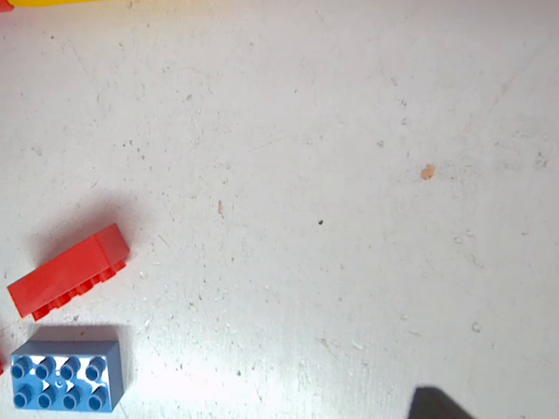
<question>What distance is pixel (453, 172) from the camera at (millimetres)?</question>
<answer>267mm.</answer>
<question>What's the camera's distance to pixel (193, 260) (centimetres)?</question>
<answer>27.9cm.</answer>
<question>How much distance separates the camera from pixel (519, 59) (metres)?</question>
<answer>0.257m.</answer>
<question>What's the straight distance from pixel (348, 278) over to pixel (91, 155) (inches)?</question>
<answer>6.4in.</answer>
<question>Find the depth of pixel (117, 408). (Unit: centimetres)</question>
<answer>29.4cm.</answer>
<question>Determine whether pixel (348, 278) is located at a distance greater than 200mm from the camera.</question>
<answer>Yes.</answer>
